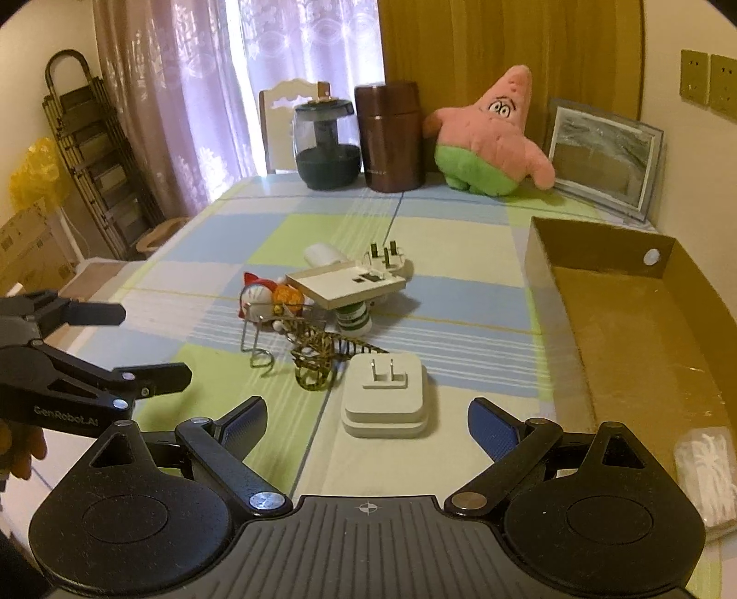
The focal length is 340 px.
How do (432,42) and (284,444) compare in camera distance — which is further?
(432,42)

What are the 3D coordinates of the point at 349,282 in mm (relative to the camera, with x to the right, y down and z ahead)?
(-17, -36, 344)

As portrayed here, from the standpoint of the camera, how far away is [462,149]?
48.4 cm

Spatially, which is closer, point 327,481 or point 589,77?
point 327,481

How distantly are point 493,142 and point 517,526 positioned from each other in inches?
21.15

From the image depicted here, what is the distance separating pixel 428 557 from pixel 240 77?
1800mm

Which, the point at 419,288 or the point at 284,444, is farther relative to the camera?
the point at 419,288

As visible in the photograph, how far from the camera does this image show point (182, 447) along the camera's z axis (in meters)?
0.076

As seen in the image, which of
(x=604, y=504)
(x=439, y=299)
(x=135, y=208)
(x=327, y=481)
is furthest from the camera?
(x=135, y=208)

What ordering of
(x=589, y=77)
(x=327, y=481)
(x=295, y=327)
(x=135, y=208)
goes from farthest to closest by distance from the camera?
(x=135, y=208) > (x=589, y=77) > (x=295, y=327) > (x=327, y=481)

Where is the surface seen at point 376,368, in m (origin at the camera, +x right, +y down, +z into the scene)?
(0.007, 0.037, 0.254)

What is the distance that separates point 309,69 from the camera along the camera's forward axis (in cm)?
120.6

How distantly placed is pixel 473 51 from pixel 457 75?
0.198 feet

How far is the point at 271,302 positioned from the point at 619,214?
22.47 inches

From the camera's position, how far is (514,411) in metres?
0.246

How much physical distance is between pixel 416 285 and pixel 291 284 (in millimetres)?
135

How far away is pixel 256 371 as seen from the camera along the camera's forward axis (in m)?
0.305

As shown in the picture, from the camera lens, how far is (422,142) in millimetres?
544

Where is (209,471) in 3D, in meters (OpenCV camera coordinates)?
(-0.034, 0.033, 0.065)

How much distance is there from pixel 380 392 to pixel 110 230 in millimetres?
2186

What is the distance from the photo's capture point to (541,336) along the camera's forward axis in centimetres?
29.8

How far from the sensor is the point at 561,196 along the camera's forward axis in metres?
0.520

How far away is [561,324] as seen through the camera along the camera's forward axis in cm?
23.2
